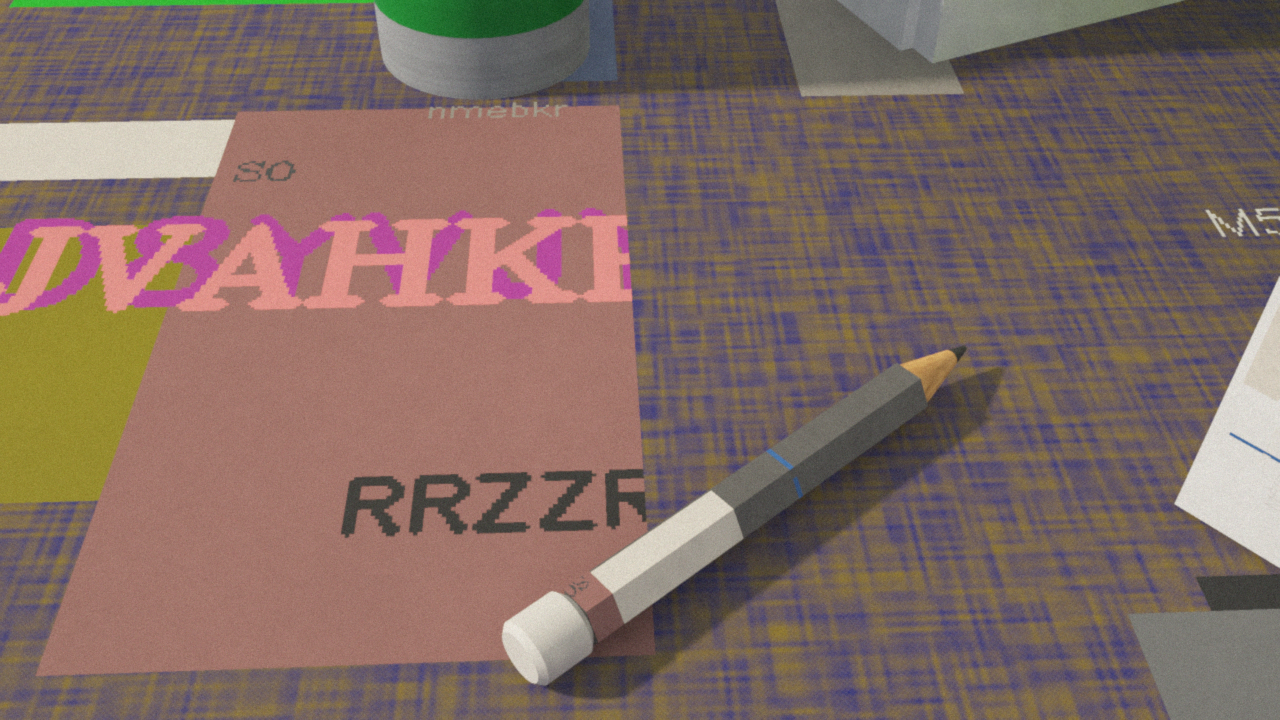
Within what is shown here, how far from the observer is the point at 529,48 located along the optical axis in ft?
0.890

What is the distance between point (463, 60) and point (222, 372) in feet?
0.313

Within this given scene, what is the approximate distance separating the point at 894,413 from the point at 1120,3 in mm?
166

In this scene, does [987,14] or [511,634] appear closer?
[511,634]

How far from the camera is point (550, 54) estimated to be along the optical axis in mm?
276

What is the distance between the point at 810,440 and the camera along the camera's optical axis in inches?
7.38

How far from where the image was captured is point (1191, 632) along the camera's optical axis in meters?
0.174

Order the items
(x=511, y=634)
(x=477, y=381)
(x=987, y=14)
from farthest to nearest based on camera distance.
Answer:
(x=987, y=14) → (x=477, y=381) → (x=511, y=634)

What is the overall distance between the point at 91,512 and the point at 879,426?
12.1cm

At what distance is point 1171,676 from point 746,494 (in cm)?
6.3

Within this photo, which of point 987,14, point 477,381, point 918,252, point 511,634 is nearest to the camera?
point 511,634

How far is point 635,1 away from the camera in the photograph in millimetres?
311

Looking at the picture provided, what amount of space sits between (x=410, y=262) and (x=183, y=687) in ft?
0.307

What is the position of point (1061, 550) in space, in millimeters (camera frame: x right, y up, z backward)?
(63, -28, -184)

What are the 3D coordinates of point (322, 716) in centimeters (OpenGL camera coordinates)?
(-4.2, -4.7, -16.3)

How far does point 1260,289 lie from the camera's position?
23.0 centimetres

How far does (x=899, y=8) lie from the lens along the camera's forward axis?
0.951 ft

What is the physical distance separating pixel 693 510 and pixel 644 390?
0.036 m

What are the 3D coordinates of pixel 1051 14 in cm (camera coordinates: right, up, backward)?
(9.9, 8.3, -29.7)

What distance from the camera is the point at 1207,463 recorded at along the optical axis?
182 millimetres

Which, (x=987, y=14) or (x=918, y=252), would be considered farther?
(x=987, y=14)

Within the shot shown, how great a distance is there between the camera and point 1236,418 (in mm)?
175

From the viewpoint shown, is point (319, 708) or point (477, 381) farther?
point (477, 381)
